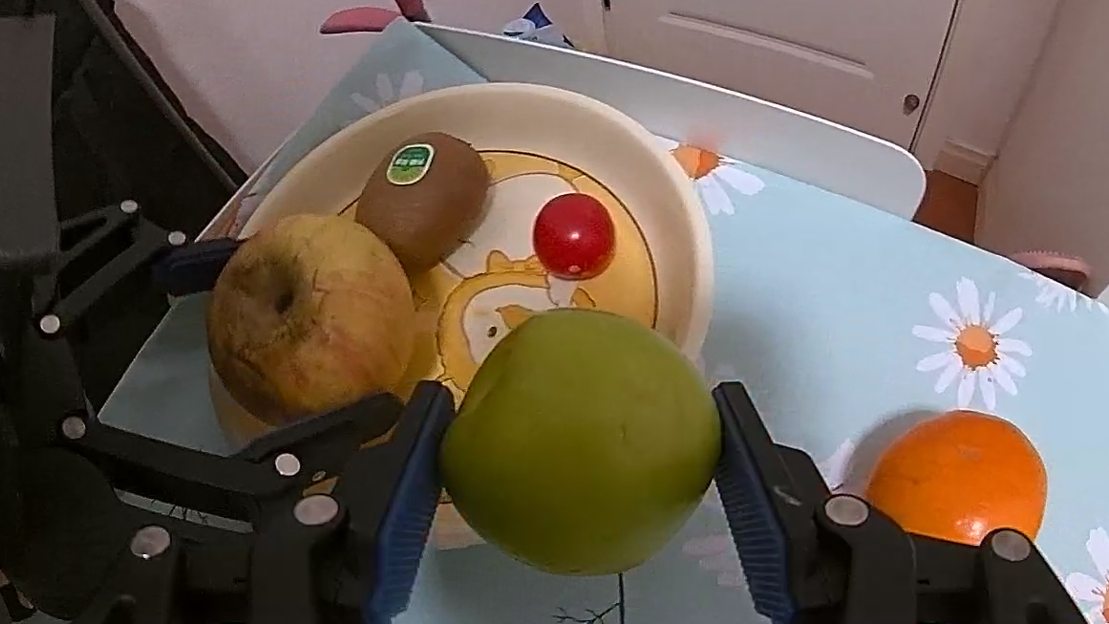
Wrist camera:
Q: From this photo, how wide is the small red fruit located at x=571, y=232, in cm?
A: Close to 3.1 cm.
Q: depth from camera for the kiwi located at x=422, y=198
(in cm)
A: The kiwi located at x=422, y=198 sits about 21.9 cm away.
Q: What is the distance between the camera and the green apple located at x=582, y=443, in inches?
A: 3.5 in or so.
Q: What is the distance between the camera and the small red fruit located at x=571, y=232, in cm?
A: About 21.2 cm.
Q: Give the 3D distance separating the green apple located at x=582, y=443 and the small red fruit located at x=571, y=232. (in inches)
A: Straight line: 5.1 in.
